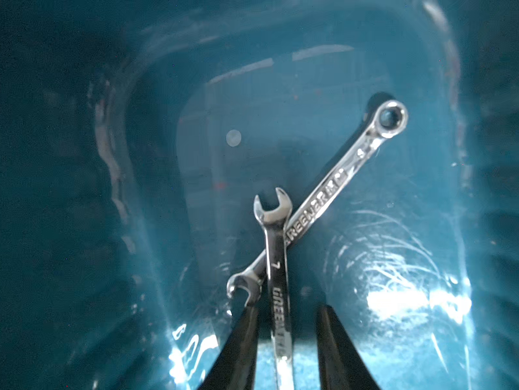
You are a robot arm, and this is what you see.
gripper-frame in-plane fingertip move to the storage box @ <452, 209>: right by 6 centimeters and up by 4 centimeters
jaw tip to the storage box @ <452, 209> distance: 8 centimeters
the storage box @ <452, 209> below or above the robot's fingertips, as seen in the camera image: above
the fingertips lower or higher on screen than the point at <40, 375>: higher
